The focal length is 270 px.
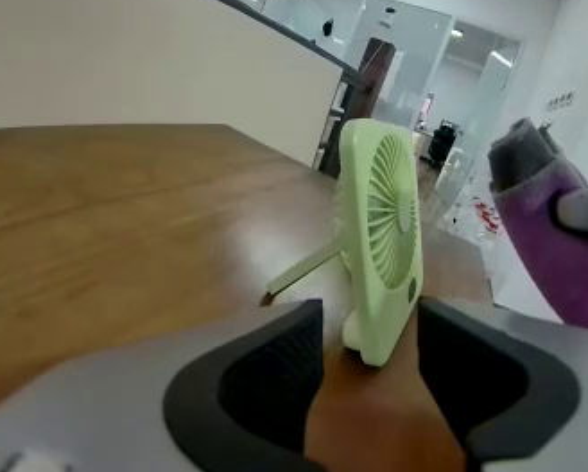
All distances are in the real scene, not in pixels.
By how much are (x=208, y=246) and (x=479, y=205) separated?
81.98 inches

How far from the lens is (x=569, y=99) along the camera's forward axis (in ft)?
3.33

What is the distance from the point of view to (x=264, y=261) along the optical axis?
0.26m

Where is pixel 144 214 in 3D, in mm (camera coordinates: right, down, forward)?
(-147, -16, 267)

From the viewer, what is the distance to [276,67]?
0.64 meters

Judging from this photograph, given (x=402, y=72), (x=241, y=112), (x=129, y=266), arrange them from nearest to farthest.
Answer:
1. (x=129, y=266)
2. (x=241, y=112)
3. (x=402, y=72)

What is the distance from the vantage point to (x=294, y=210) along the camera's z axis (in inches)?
14.07

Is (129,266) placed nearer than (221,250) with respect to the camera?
Yes

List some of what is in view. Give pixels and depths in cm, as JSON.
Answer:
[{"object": "fan", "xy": [380, 232], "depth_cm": 16.1}]

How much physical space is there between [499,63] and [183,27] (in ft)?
12.36

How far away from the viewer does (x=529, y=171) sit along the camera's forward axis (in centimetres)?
11.1

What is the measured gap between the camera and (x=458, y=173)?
313.5 cm

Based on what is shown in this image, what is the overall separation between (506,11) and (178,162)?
3.79 metres

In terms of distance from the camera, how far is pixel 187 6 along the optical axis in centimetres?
37.4

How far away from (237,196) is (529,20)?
3.81 m

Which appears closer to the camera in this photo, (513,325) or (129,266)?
(513,325)

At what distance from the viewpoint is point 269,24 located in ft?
1.75

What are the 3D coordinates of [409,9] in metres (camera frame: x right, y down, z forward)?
(1.336, -2.881, 2.452)
